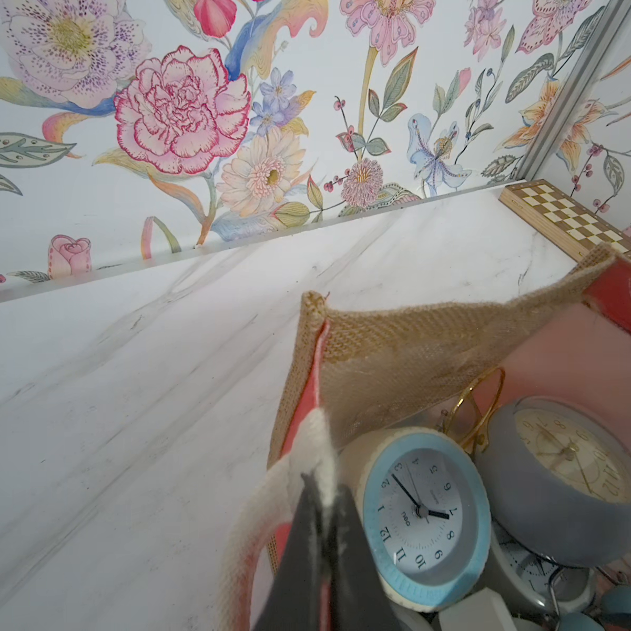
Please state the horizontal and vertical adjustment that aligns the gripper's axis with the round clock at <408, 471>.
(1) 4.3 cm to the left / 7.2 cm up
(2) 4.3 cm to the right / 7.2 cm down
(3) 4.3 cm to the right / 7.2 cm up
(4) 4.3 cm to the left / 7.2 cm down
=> (2) 4.3 cm to the right / 7.2 cm down
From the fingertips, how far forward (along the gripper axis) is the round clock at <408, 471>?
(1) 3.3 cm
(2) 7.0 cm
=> (2) 7.0 cm
